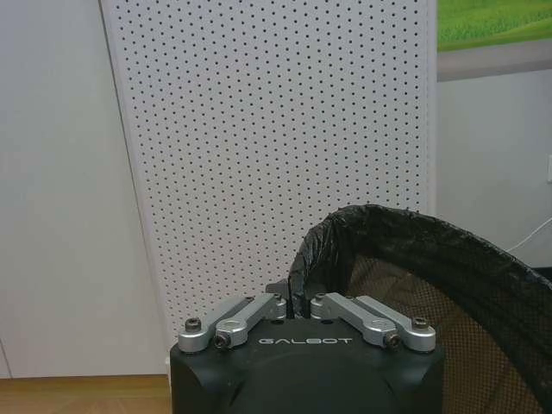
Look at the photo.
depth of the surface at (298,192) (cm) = 60.9
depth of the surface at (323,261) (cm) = 23.3
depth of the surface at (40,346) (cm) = 78.6
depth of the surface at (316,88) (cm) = 56.6
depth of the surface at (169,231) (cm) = 64.3
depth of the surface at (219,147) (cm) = 60.0
